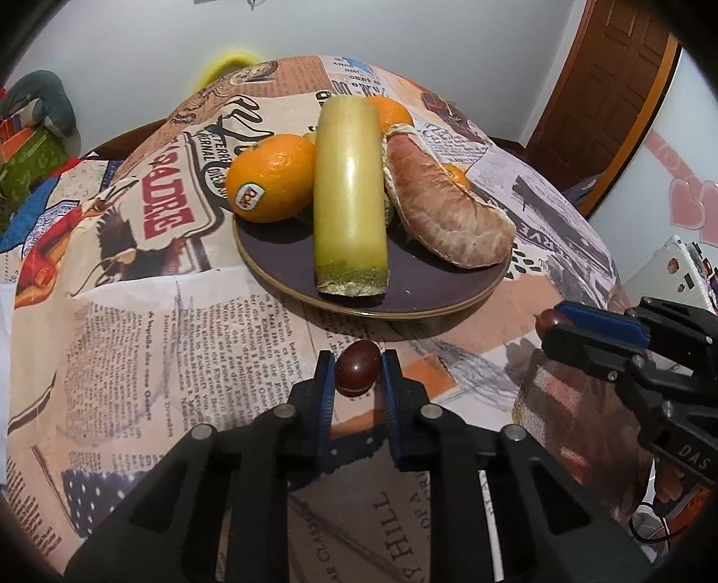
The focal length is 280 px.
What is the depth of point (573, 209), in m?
0.299
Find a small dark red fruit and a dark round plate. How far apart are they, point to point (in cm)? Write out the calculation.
Small dark red fruit: pixel (358, 369), depth ≈ 11.6 cm
Dark round plate: pixel (431, 287), depth ≈ 15.2 cm
Difference across the image ≈ 5.4 cm
Depth difference = 15.2 − 11.6 = 3.6 cm
Straight-line distance = √(difference across the image² + depth difference²) = √(5.4² + 3.6²) = 6.5 cm
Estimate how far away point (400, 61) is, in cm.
108.7
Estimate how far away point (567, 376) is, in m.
0.135
